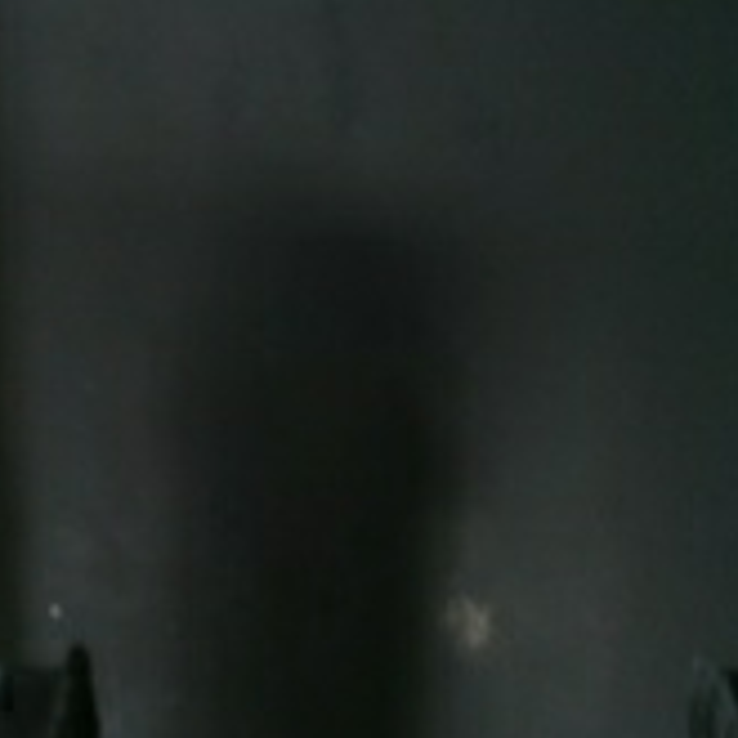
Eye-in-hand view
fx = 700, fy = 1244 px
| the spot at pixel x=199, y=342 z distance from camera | 15.8 cm |
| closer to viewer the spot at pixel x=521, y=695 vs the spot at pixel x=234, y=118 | the spot at pixel x=234, y=118 |
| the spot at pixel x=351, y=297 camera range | 15.6 cm |
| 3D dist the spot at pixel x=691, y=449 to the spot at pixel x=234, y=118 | 11.0 cm |
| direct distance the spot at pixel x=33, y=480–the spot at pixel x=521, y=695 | 12.2 cm |
